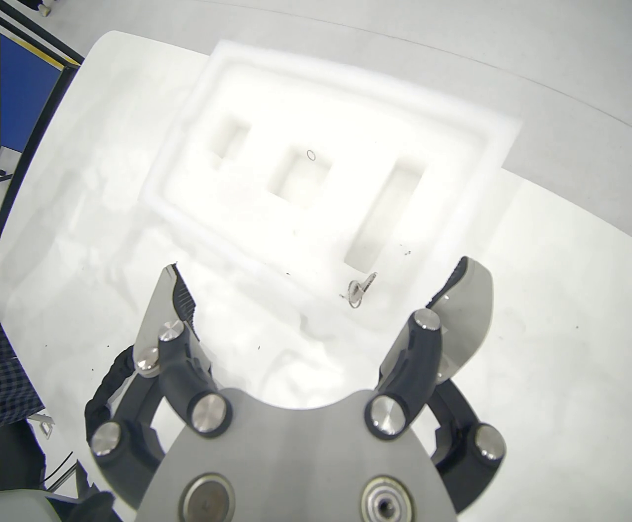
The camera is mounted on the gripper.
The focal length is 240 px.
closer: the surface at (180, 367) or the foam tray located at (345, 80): The surface at (180, 367)
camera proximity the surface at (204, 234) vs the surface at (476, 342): The surface at (476, 342)
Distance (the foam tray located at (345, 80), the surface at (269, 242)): 157 mm
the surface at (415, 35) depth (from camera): 869 mm
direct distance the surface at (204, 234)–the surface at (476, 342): 229 mm
